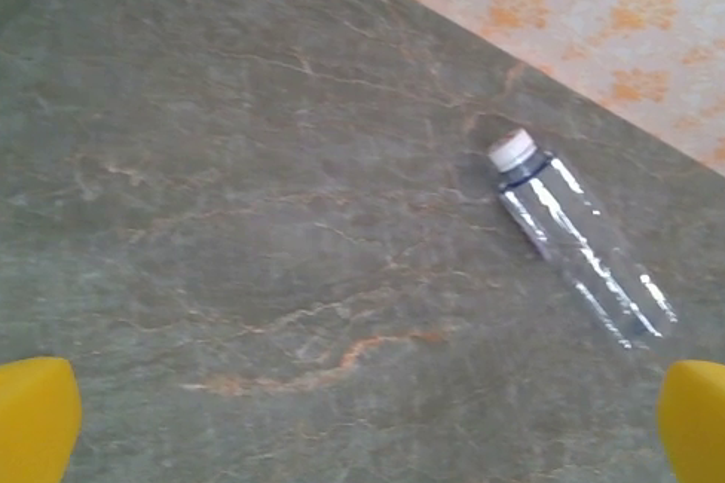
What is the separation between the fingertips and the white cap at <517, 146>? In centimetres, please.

Approximately 34.0 cm

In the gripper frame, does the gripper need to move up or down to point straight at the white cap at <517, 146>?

Down

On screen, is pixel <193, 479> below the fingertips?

Yes

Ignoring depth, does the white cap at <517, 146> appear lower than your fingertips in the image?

No

